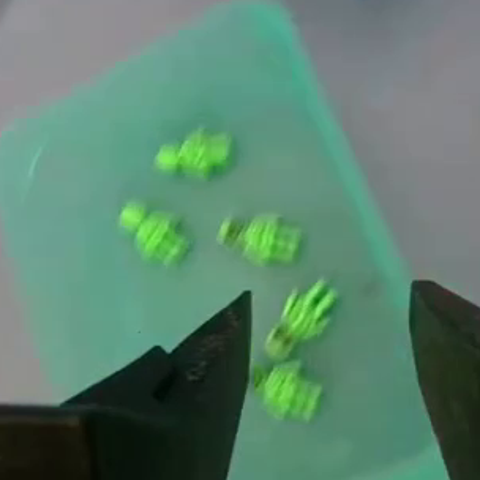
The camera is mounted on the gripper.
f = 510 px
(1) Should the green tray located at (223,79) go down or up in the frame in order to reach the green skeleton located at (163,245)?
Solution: Down.
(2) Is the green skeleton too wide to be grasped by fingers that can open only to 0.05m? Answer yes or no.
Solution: No.
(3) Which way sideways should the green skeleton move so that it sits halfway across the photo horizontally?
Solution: Right.
